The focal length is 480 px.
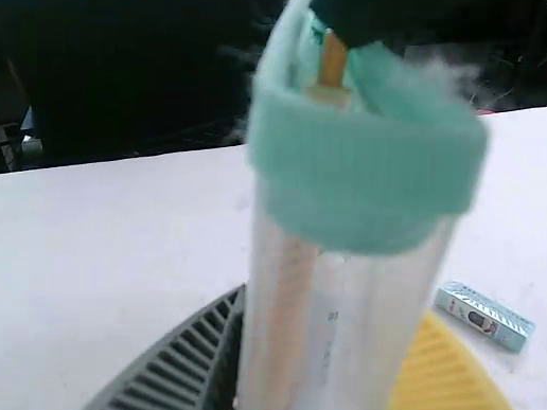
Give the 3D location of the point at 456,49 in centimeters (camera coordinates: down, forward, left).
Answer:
(-70.5, 215.6, -82.7)

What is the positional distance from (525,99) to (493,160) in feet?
5.822

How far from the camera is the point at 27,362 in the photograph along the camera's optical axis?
0.275 m

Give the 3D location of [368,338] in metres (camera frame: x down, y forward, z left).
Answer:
(0.028, 0.101, -0.020)

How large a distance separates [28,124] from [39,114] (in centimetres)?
8.8

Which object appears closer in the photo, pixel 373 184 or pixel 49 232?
pixel 373 184

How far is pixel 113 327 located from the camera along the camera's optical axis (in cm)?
29.6

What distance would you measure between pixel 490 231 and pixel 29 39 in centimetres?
54.5

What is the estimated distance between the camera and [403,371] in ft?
0.339

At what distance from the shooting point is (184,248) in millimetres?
358

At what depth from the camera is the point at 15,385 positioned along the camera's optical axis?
0.863 feet

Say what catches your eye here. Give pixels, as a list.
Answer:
- pencil (330, 56)
- clear pouch (358, 179)

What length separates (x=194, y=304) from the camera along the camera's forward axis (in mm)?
312

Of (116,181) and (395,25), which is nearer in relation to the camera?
(395,25)

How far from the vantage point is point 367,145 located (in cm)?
7.7

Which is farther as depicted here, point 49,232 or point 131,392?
point 49,232

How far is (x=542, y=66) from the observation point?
76.16 inches

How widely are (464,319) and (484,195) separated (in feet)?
0.551
